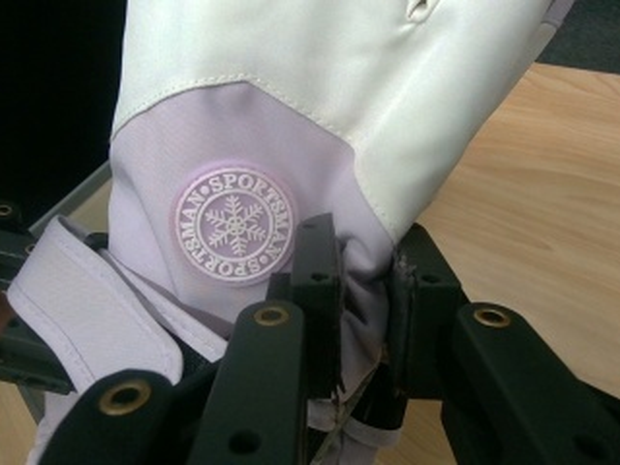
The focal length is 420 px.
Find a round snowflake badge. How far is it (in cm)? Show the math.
Location: (237, 227)
Endpoints: (208, 276), (261, 170)
Apparent span = √((261 - 208)² + (276 - 170)²) = 119 px
True span ≈ 2.8 cm
Depth = focal length × true span / apparent span = 420 × 2.8 / 119 = 9.9 cm
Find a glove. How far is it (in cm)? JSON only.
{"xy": [312, 99], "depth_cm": 9.3}
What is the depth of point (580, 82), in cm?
36.5
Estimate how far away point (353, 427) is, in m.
0.102
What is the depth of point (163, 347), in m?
0.094
